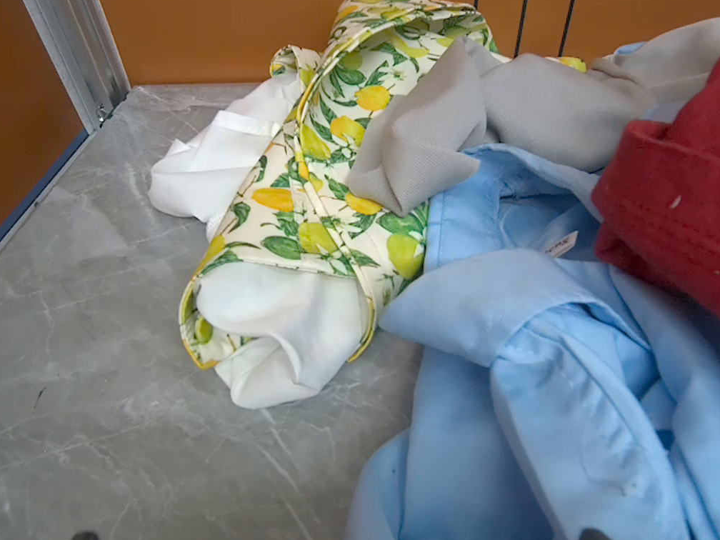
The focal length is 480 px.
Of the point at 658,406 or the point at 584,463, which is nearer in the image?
the point at 584,463

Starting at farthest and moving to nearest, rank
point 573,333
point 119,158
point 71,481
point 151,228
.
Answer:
point 119,158
point 151,228
point 71,481
point 573,333

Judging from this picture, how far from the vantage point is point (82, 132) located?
45.0cm

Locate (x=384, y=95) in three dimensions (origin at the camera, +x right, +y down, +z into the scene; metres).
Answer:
(0.015, -0.103, 0.309)

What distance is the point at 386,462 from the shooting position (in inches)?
6.36

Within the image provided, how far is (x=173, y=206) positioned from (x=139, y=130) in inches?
5.01

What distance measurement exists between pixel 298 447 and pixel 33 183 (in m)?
0.348

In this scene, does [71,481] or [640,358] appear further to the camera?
[71,481]

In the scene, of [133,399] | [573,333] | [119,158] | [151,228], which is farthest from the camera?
[119,158]

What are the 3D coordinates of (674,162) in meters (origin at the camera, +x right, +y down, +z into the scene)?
(0.089, -0.028, 0.141)

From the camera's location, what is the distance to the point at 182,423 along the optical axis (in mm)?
196

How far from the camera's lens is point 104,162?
337mm

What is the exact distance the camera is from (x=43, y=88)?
0.400 m

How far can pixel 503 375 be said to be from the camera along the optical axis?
5.56 inches

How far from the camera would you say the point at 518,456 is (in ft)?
0.414

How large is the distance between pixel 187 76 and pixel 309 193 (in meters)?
0.284

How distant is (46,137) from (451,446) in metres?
0.420

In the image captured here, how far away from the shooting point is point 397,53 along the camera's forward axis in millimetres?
327

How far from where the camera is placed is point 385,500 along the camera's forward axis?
0.153 m

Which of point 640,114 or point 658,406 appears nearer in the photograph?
point 658,406

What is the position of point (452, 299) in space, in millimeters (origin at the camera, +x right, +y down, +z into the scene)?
(29, 9, 152)

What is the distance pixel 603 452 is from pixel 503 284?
0.171 ft

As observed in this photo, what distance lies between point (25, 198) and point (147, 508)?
0.318m
